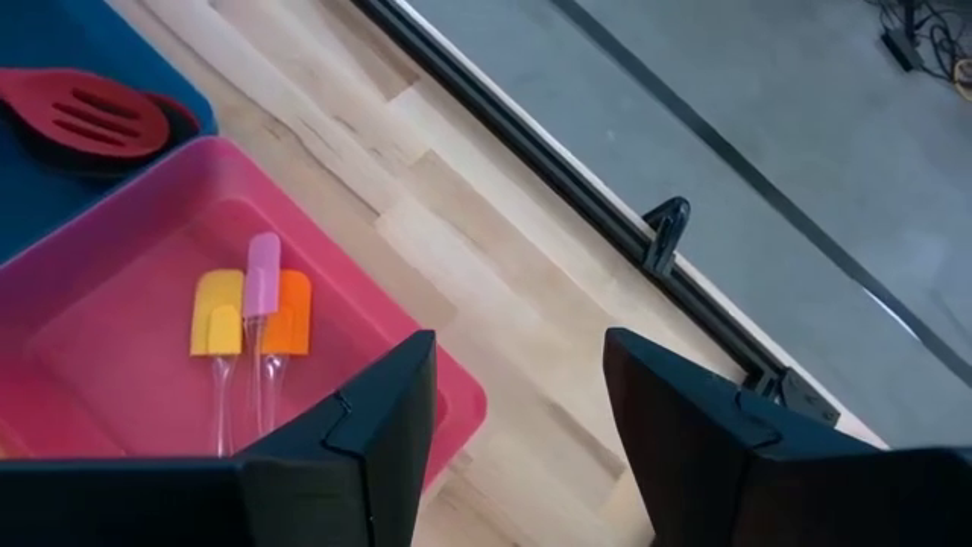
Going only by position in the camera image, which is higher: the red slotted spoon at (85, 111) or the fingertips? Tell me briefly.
In the camera image, the red slotted spoon at (85, 111) appears higher than the fingertips.
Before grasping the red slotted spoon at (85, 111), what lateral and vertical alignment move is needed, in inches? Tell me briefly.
Approximately 11.0 inches left and 1.5 inches up.
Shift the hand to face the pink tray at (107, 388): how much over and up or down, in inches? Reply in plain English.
10.0 inches left and 5.0 inches down in the end effector's frame.
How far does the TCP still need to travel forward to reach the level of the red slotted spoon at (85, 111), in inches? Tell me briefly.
Something like 9.8 inches.
